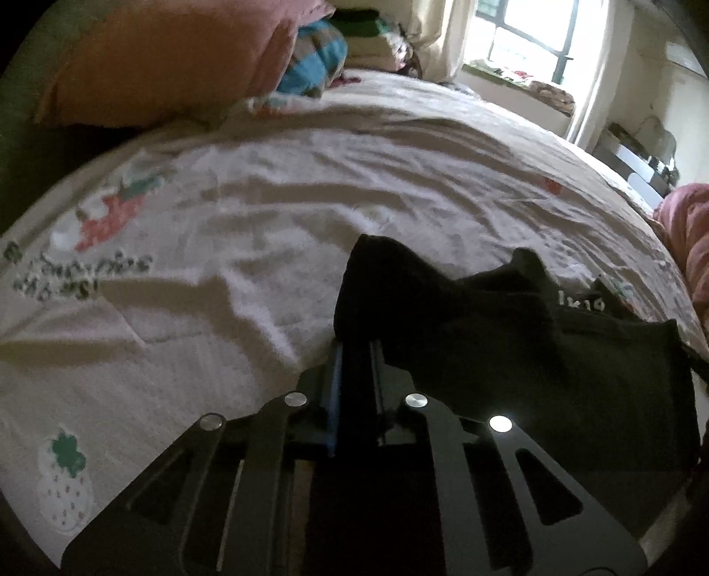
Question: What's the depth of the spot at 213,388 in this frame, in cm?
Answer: 11.5 cm

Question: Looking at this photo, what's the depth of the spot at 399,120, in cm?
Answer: 35.3 cm

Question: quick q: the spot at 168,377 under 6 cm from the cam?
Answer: nope

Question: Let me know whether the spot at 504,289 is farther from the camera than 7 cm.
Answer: yep

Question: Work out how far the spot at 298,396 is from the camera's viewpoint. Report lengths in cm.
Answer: 7.7 cm

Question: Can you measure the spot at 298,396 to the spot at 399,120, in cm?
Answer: 40.0 cm

